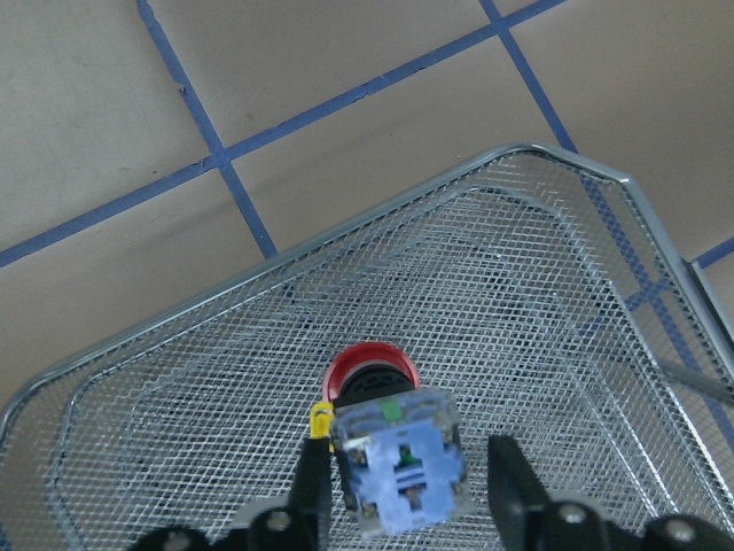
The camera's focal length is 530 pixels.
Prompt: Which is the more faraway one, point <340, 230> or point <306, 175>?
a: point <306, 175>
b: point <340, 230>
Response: a

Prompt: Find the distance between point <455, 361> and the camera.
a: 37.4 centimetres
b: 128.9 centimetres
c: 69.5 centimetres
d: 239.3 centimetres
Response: a

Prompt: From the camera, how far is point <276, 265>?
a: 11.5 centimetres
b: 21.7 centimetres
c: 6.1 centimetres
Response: b

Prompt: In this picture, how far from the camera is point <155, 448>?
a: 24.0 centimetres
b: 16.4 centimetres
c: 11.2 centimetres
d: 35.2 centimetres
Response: d

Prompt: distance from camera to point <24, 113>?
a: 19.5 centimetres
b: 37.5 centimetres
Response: b

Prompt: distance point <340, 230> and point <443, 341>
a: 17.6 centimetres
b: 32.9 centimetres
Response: a

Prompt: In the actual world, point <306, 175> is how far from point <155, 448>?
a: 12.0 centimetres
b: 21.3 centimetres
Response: b

